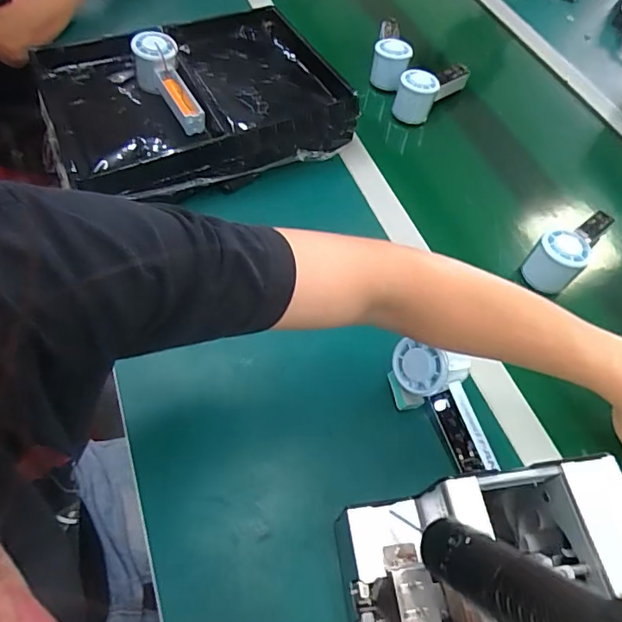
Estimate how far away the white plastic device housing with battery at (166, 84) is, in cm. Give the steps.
Opposite edges: (147, 30), (189, 136)
Actual size ≈ 14.8 cm
Size in the image = √((189 − 147)² + (136 − 30)²) = 114 px
Focal length ≈ 490 px
Depth = focal length × actual size / size in the image = 490 × 14.8 / 114 = 63.6 cm
